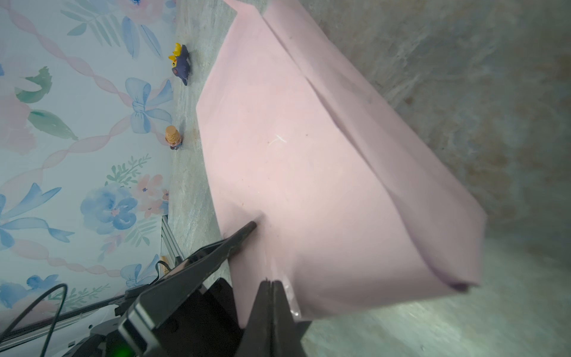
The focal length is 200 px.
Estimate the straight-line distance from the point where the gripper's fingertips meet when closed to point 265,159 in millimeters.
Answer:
70

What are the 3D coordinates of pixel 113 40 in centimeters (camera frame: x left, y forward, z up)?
(40.7, 51.0, 32.9)

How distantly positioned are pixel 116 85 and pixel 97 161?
20.0 cm

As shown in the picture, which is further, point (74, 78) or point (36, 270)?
point (36, 270)

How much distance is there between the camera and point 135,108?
57.2 cm

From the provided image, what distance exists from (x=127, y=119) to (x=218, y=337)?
622 mm

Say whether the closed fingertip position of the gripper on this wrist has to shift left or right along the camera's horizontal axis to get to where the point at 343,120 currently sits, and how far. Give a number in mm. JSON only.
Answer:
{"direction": "right", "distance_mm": 31}

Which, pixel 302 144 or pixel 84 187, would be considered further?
pixel 84 187

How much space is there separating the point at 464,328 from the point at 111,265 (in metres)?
0.84

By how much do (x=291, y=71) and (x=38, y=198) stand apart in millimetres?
711

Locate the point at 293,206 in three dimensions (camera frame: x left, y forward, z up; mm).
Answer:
(-11, 109, -14)

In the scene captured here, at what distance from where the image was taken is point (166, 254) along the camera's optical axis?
66.5 centimetres

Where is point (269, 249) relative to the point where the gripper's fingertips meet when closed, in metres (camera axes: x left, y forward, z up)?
(0.003, 0.029, 0.010)

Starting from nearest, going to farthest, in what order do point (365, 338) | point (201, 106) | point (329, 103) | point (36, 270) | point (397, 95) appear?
point (329, 103) → point (397, 95) → point (365, 338) → point (201, 106) → point (36, 270)

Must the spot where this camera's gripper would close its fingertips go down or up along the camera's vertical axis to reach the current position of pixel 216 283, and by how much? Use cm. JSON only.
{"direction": "down", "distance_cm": 3.2}

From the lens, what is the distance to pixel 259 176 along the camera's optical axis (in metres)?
0.13

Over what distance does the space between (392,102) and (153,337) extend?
0.21 m

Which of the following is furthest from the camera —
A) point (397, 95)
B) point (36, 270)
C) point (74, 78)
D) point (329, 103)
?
point (36, 270)

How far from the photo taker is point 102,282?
63.8cm

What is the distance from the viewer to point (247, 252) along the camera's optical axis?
14.0 cm

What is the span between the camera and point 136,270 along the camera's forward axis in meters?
0.69

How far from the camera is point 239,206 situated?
0.498 feet

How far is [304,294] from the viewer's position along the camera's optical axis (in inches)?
4.15

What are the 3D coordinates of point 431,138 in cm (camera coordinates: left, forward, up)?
(-9.6, 12.2, 2.3)

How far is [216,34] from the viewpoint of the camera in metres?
0.34

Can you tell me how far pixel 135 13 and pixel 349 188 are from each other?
718 mm

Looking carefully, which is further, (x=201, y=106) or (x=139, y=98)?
(x=139, y=98)
